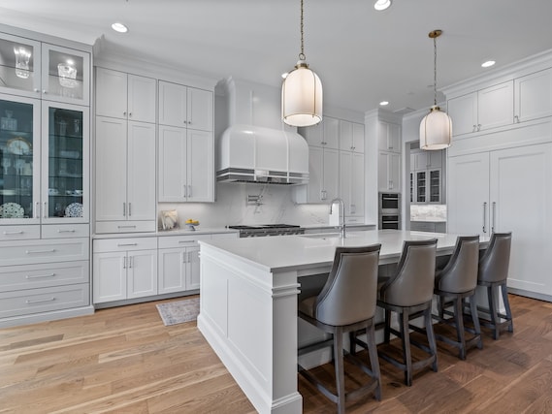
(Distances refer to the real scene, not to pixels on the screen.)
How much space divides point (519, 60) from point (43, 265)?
19.7 feet

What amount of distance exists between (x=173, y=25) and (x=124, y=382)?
126 inches

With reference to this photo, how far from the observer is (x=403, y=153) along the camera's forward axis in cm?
602

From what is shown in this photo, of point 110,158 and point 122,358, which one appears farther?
point 110,158

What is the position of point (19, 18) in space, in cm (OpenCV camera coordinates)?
(-246, -181, 283)

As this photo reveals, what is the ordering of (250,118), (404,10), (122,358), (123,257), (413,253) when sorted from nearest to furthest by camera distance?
(413,253)
(122,358)
(404,10)
(123,257)
(250,118)

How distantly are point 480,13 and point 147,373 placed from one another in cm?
420

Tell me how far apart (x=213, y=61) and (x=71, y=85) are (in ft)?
5.34

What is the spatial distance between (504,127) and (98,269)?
5391 millimetres

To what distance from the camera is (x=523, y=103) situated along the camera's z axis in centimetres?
372

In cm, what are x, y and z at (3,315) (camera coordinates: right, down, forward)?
(-264, 105, 286)

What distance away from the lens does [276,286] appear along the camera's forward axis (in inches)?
60.9

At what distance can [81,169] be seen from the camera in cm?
321

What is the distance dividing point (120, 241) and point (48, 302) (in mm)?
880

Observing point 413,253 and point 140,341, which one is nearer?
point 413,253

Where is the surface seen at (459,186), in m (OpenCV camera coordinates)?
(2.79, -0.31, 4.42)

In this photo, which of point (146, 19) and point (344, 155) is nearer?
point (146, 19)

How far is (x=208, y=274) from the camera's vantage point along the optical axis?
256cm

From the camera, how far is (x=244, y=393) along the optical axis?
1.83m

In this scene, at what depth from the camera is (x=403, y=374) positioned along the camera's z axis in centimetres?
204

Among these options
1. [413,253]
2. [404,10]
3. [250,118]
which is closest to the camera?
[413,253]

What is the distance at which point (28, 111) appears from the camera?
9.74 feet

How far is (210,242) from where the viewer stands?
2.51 meters
